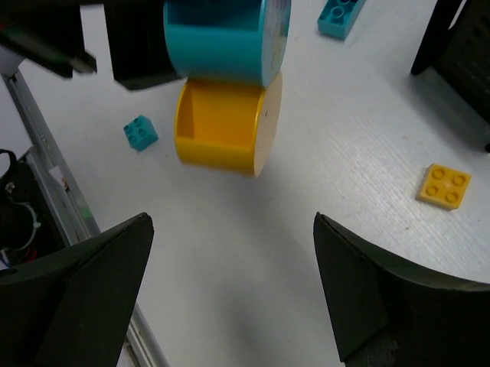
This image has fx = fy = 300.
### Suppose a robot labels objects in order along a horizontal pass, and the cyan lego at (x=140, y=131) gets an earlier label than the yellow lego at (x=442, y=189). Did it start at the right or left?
left

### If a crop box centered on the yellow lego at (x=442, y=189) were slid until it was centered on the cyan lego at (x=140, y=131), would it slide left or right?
left

